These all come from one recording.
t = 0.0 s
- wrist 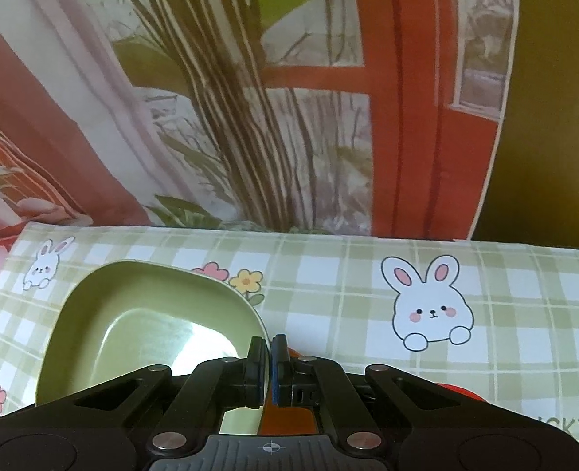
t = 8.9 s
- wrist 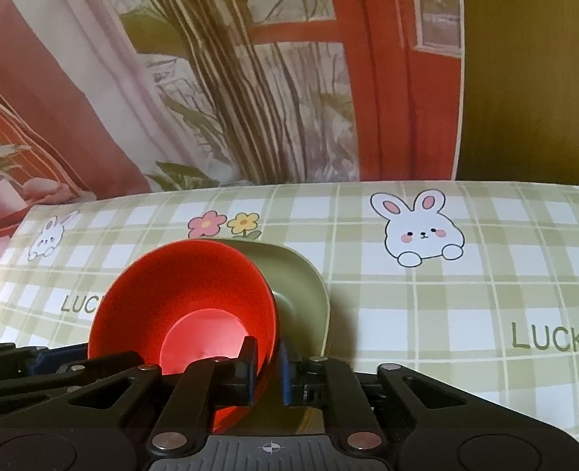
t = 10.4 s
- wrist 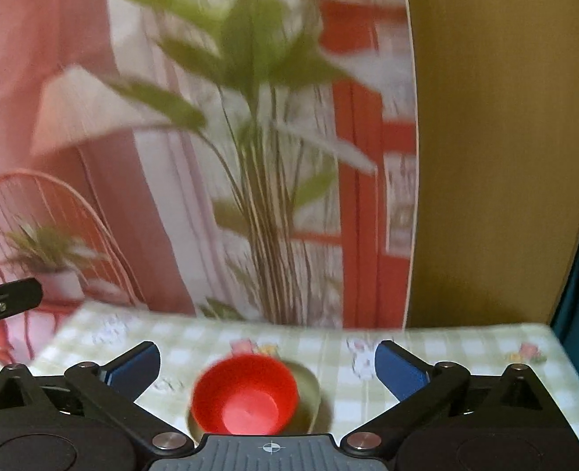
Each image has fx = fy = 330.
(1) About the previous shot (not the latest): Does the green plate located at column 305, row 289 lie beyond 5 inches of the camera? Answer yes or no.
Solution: yes
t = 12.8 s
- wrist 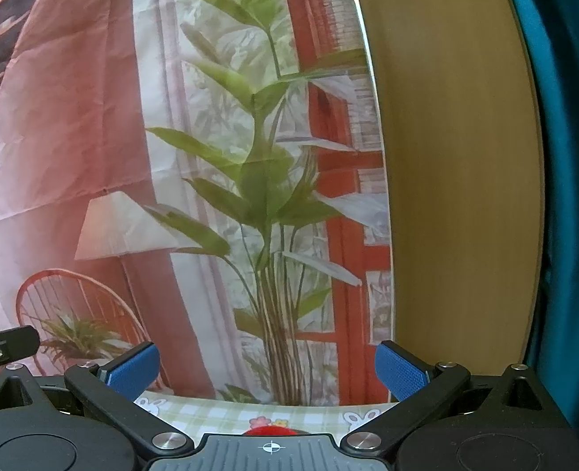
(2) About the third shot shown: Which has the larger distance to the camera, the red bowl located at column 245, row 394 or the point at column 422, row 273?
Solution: the point at column 422, row 273
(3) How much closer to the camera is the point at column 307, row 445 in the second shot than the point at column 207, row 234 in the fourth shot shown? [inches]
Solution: 20.0 inches
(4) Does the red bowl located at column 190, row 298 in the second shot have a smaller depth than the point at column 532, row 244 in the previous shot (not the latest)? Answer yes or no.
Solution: yes
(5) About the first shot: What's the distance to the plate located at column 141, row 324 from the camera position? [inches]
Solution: 6.7 inches
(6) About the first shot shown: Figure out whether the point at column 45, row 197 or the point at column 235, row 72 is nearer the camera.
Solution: the point at column 235, row 72
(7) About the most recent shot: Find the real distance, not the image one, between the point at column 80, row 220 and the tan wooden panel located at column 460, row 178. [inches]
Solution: 28.1 inches
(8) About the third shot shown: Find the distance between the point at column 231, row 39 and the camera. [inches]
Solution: 14.2 inches
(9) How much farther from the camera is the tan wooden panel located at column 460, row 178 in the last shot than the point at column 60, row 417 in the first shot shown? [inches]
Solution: 18.6 inches
